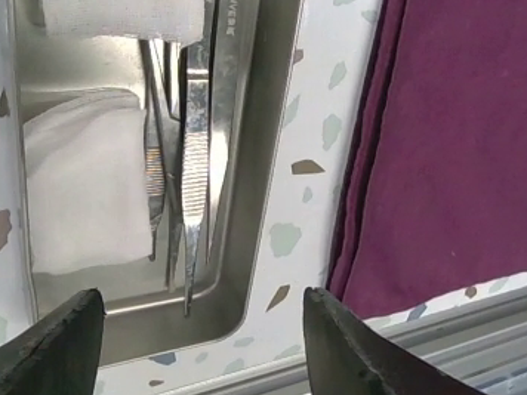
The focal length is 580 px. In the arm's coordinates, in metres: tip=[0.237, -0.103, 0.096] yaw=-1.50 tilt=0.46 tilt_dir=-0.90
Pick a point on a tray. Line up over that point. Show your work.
Tray: at (286, 18)
Spot straight below the gripper: (130, 157)
Error right in the image ~ 0.054 m
Error up in the image ~ 0.046 m
Image right, in the arm's axes = (cos(yaw), sin(yaw)) = (cos(-1.50), sin(-1.50)) = (0.071, -0.997)
Image up, in the arm's axes = (-sin(yaw), cos(yaw)) = (0.997, 0.071)
Move = error right * image right + error up * image up = 0.054 * (0.071, -0.997) + 0.046 * (0.997, 0.071) = (0.050, -0.051) m
Goal = tip + move = (0.237, -0.103) + (0.050, -0.051) = (0.287, -0.154) m
Length of the move = sqrt(0.050**2 + (-0.051)**2) = 0.071 m
Lined up already (within 0.02 m)? 0.071 >= 0.02, so no
